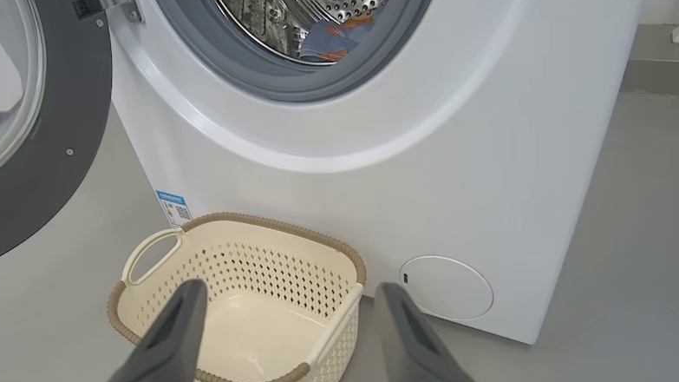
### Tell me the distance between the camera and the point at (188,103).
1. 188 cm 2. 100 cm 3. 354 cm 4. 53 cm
4. 53 cm

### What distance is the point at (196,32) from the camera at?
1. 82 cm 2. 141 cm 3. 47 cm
3. 47 cm

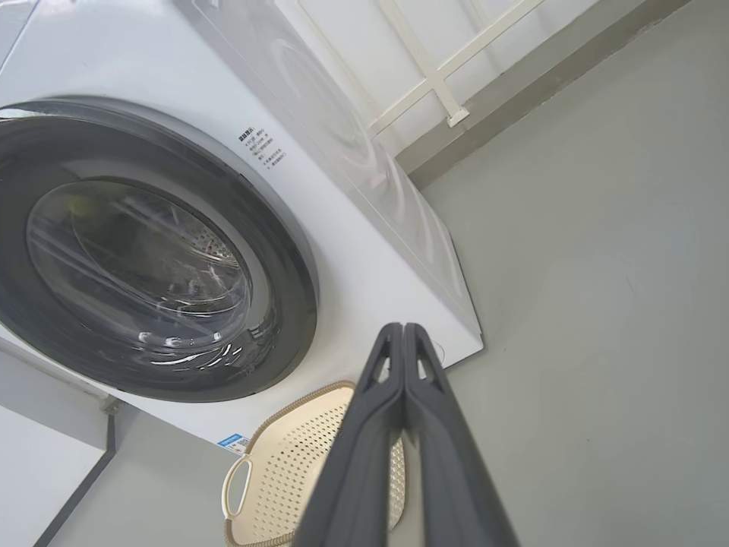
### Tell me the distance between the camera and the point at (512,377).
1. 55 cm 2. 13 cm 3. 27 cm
1. 55 cm

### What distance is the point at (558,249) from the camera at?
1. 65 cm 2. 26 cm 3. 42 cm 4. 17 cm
1. 65 cm

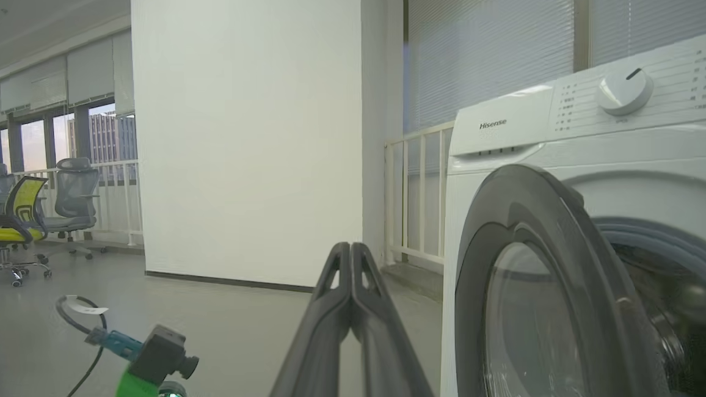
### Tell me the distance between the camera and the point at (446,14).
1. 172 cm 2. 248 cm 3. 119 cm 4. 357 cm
1. 172 cm

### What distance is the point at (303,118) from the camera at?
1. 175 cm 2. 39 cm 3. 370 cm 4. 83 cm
1. 175 cm

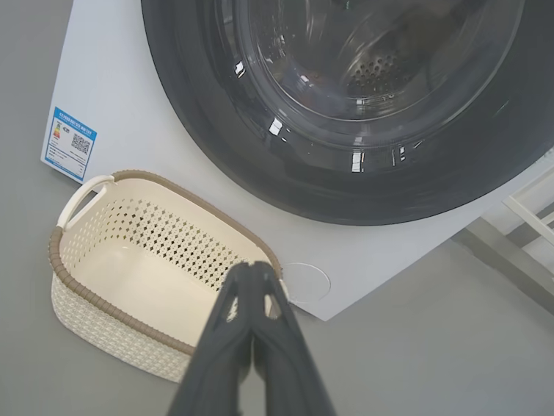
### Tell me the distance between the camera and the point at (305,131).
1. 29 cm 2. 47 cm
2. 47 cm

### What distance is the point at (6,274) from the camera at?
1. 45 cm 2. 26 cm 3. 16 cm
1. 45 cm

